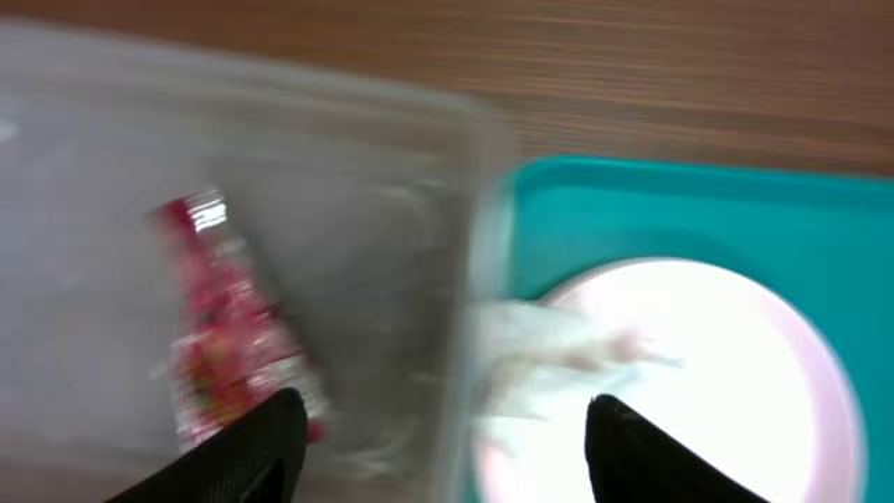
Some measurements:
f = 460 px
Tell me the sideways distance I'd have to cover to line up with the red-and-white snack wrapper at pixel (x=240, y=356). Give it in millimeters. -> 92 millimeters left.
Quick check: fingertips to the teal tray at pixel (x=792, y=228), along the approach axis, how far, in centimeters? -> 15.9 centimeters.
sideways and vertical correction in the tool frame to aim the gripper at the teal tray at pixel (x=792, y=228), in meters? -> 0.190 meters right, then 0.025 meters down.
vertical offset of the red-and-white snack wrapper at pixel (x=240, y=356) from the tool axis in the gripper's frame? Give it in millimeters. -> 58 millimeters down.
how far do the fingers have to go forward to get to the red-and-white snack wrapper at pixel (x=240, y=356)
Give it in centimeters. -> 9.0 centimeters.
